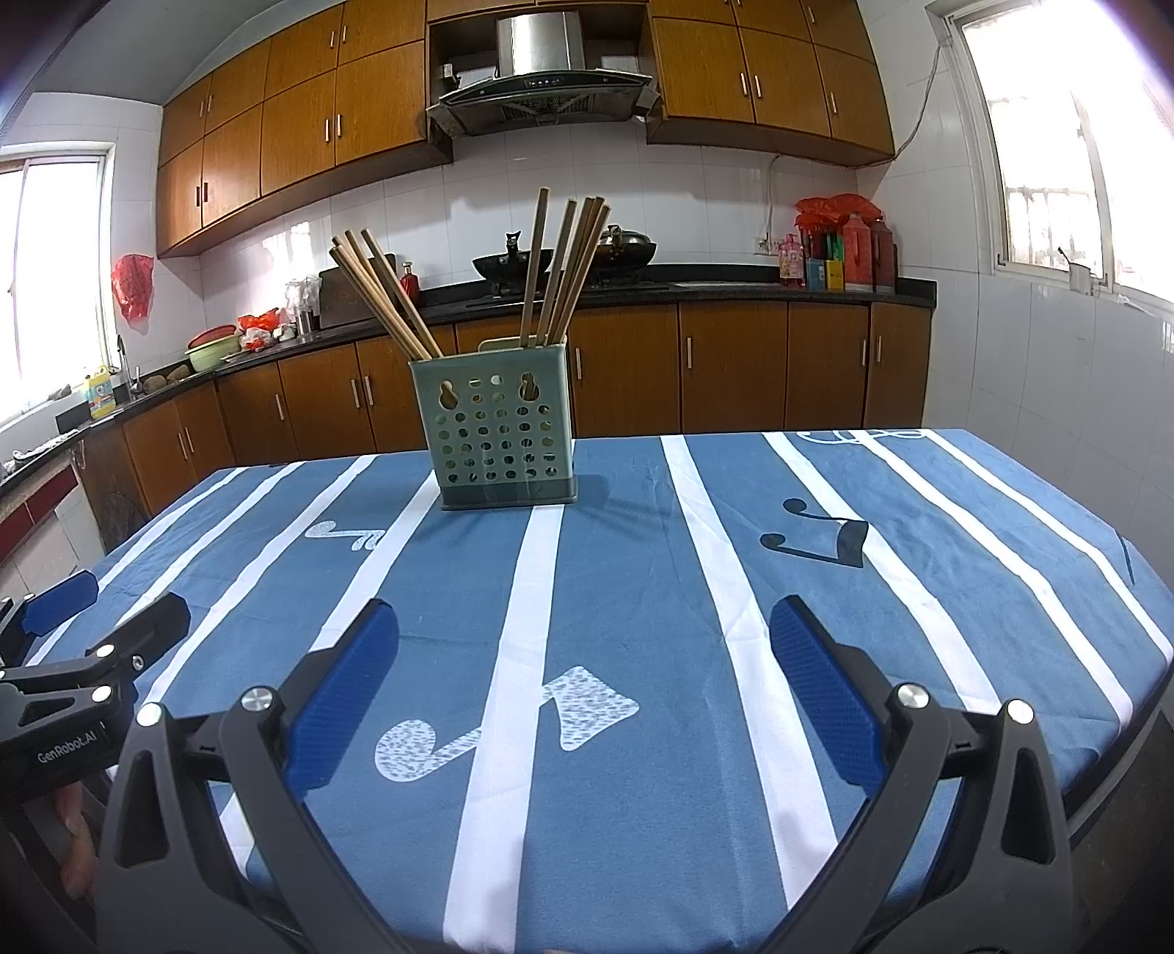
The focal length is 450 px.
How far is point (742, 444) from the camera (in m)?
0.511
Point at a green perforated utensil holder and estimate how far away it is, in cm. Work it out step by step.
Position in the image: (495, 409)
Opposite edges: (424, 429), (570, 417)
Apparent span = sqrt((570 - 424)^2 + (429 - 417)^2) = 146 px
True span: about 12.9 cm
Distance from the camera = focal length * true span / apparent span = 450 * 12.9 / 146 = 39.8 cm
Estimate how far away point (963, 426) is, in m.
1.337
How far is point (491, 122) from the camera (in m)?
1.443
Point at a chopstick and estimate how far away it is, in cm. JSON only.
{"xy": [552, 282], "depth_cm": 32.2}
